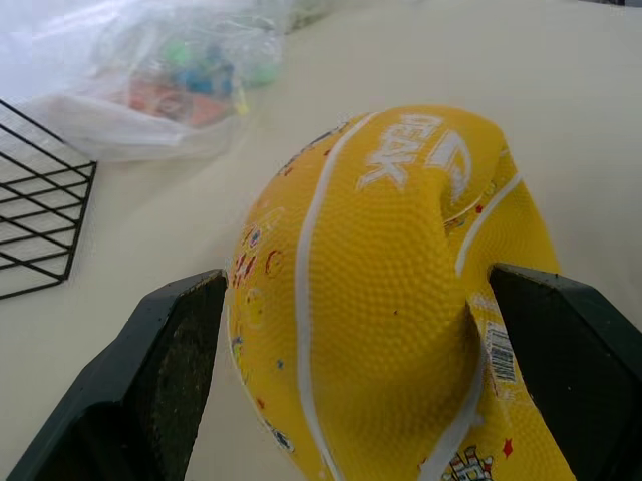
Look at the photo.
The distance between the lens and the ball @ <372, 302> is 86 millimeters.
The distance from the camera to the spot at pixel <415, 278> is 84 millimeters.
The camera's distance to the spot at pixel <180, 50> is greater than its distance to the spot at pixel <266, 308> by 326 millimeters.
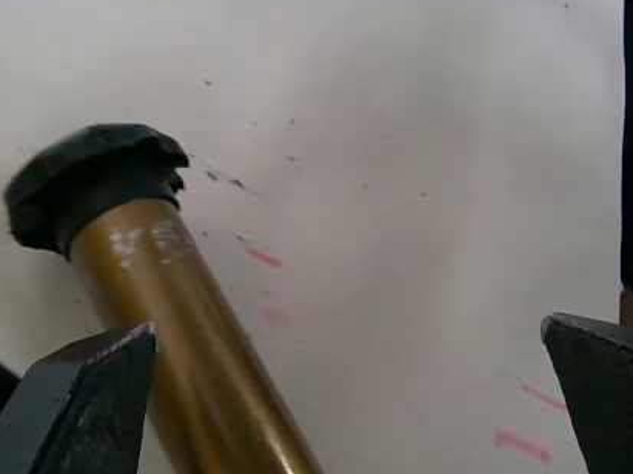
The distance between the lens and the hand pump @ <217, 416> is 121 millimeters.
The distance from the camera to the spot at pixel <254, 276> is 175 millimeters.
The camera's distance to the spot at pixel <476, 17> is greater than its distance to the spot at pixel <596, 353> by 202 millimeters.
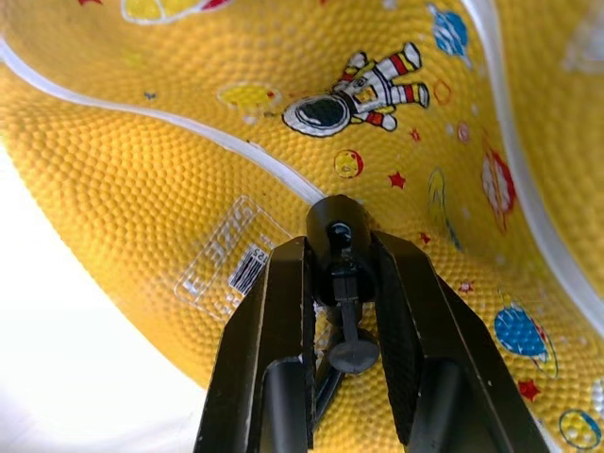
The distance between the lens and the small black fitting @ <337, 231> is 94 millimeters.
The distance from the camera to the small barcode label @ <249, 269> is 104 millimeters.
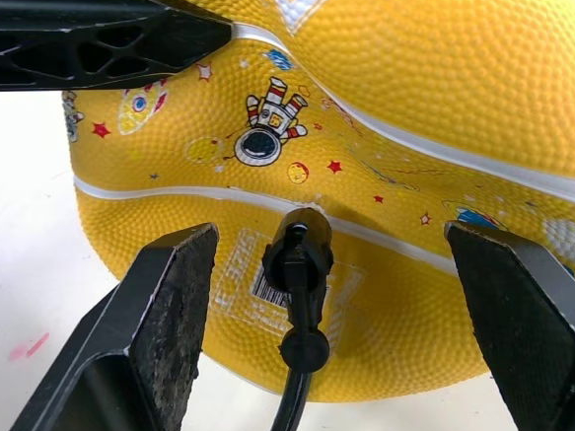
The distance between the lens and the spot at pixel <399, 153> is 92 millimeters.
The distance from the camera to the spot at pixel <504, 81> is 73 millimeters.
